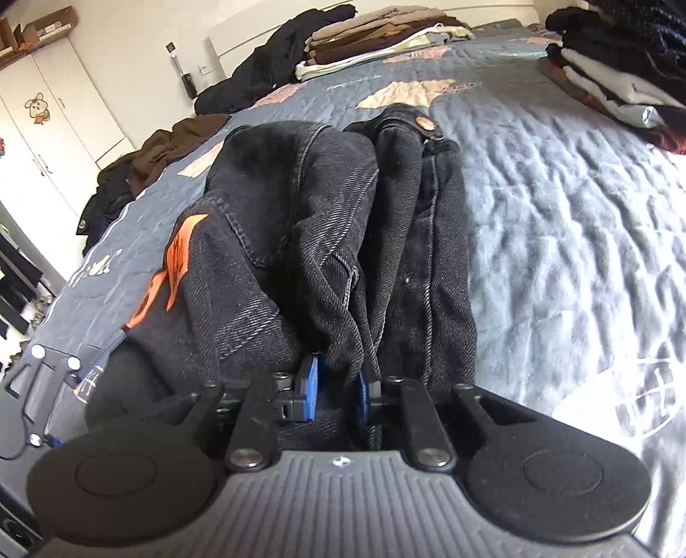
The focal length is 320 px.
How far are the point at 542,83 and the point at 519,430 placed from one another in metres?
0.66

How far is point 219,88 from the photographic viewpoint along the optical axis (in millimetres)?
1163

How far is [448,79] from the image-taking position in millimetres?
562

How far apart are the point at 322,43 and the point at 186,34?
1.09 metres

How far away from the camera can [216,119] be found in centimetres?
99.8

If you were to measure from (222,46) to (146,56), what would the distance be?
0.65 meters

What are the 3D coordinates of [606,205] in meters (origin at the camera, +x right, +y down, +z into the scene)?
(0.239, -0.074, 0.203)

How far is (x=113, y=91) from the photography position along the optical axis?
5.145 ft

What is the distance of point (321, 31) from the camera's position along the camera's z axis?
93.0 centimetres

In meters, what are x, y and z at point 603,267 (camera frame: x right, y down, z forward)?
(0.196, -0.016, 0.176)

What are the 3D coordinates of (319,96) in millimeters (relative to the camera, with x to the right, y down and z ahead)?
(-56, -542, 783)

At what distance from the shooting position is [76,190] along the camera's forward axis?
1516 millimetres

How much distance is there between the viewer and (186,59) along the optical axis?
1423mm

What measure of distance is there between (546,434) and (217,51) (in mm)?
2003

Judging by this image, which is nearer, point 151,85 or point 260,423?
point 260,423

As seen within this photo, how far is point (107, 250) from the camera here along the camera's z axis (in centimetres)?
60.4

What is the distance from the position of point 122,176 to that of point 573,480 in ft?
4.90

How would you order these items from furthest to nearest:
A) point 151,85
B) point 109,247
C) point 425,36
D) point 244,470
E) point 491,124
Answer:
1. point 151,85
2. point 425,36
3. point 109,247
4. point 491,124
5. point 244,470

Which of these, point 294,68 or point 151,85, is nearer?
point 294,68

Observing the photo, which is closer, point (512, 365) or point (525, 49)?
point (512, 365)

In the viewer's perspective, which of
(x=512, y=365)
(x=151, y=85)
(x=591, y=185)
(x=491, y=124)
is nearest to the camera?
(x=512, y=365)

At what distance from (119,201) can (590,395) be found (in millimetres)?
1417

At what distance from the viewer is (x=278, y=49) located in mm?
990
